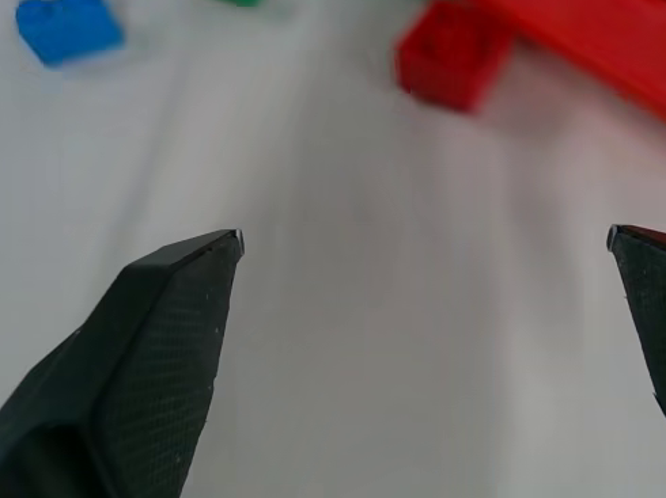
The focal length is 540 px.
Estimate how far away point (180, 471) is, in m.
0.07
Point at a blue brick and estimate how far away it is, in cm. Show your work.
Position in the image: (67, 26)
Edge pixels: (22, 37), (109, 11)
Size in the image = sqrt((109 - 22)**2 + (37 - 11)**2) = 91 px
Actual size ~ 3.3 cm
Distance from the camera = focal length * actual size / size in the image = 540 * 3.3 / 91 = 19.6 cm
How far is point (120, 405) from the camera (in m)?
0.06
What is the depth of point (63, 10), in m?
0.21
